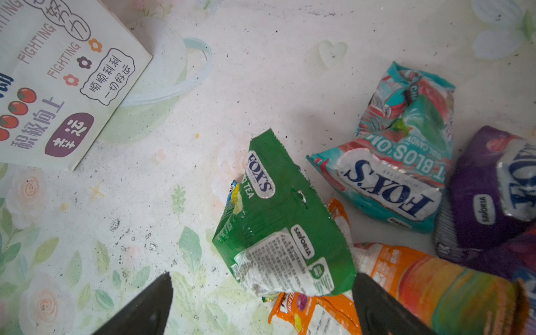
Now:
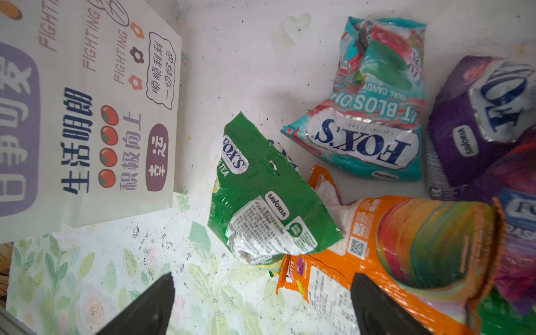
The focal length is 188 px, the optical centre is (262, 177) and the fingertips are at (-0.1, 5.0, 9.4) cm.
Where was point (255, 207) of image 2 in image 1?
[280, 240]
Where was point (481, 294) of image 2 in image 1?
out of view
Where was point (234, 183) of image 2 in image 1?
[258, 209]
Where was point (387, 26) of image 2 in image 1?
[430, 81]
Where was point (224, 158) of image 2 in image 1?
[250, 178]
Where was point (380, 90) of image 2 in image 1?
[421, 145]
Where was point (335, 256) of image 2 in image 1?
[347, 302]
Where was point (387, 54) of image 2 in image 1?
[431, 110]
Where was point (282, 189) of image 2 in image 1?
[310, 225]
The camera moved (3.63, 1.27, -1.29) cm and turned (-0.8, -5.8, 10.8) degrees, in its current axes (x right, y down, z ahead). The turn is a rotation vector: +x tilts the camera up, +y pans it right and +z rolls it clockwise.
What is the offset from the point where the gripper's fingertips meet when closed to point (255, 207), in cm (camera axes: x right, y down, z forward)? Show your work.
Match in image 1: (280, 240)
Lens distortion: small
Corrected for the turn = (280, 240) rotated by (0.8, 5.8, -10.8) degrees = (311, 232)
Disparity in x = 311 - 255 = 56 px
Pixels from centre = 311 - 262 = 49 px
Depth = (focal length * move right - pixels from centre * move ahead) / disparity = (188 * 3.63 - 49 * (-1.29)) / 56 = (682.44 - (-63.21)) / 56 = 745.65 / 56 = 13.3 cm
Right of the camera = (x - centre x) * depth / focal length = (255 - 262) * 13.3 / 188 = -0.5 cm
Down from the camera = (y - centre y) * depth / focal length = (207 - 177) * 13.3 / 188 = 2.1 cm
From the fingertips = (right, down, depth) - fingertips = (-0.5, 2.1, 13.3) - (-0.1, 5.0, 9.4) = (-0.4, -2.9, 3.9) cm
If I closed now, would that point be between the fingertips? no
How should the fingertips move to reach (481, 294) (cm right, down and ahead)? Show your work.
Match in image 1: out of view, so can't triangulate
Estimated depth ≈ 9.9 cm
Right of the camera ≈ 11.7 cm
Down from the camera ≈ 5.8 cm
From the fingertips = (right, down, depth) - fingertips = (11.7, 5.8, 9.9) - (-0.1, 5.0, 9.4) = (11.8, 0.8, 0.5) cm
If I closed now, would that point be between the fingertips? no
